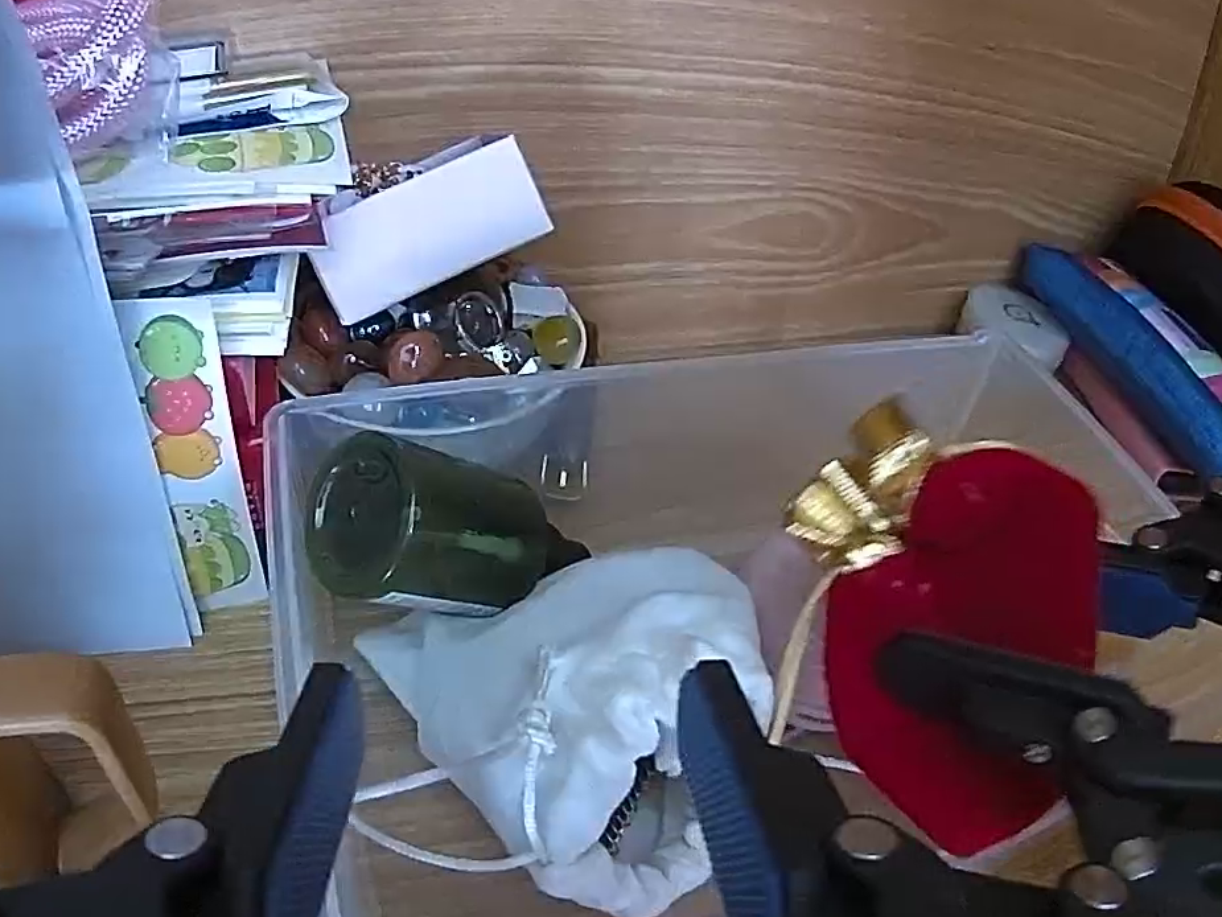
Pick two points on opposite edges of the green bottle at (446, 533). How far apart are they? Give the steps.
Real size ≈ 3.8 cm
Edge pixels: (422, 607), (471, 462)
Size in the image = √((471 − 422)² + (607 − 462)²) = 153 px
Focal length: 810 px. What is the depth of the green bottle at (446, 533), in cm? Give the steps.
Depth = focal length × real size ÷ size in the image = 810 × 3.8 ÷ 153 = 20.1 cm
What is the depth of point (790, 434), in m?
0.262
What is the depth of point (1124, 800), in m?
0.092
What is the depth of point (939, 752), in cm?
13.5
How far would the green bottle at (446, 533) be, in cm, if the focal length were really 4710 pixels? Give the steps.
Depth = focal length × real size ÷ size in the image = 4710 × 3.8 ÷ 153 = 117.0 cm
